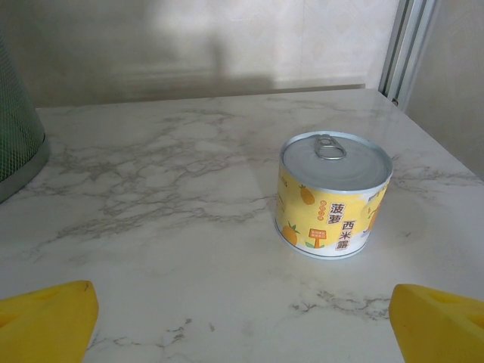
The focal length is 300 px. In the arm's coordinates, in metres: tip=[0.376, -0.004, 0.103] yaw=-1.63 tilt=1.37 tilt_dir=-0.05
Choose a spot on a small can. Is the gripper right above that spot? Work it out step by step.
Small can: at (333, 197)
Spot straight below the gripper: below the image
Gap right in the image ≈ 0.052 m
Gap up in the image ≈ 0.086 m
Image right, in the arm's axes = (cos(yaw), sin(yaw)) = (cos(-1.63), sin(-1.63)) = (-0.059, -0.998)
Image up, in the arm's axes = (-sin(yaw), cos(yaw)) = (0.998, -0.059)
Move = gap right × image right + gap up × image up = 0.052 × (-0.059, -0.998) + 0.086 × (0.998, -0.059) = (0.083, -0.057) m
Goal = tip + move = (0.376, -0.004) + (0.083, -0.057) = (0.459, -0.061) m
Distance to move = √(0.083² + (-0.057)²) = 0.101 m
Lined up (within 0.02 m)? 0.101 ≥ 0.02, so no
